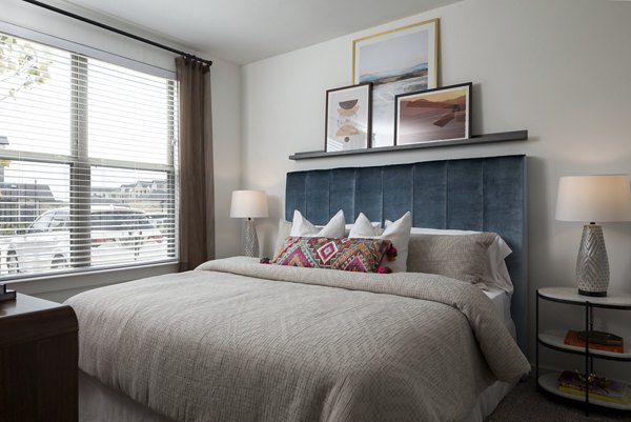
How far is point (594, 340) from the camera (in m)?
2.244
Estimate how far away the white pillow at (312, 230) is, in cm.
304.5
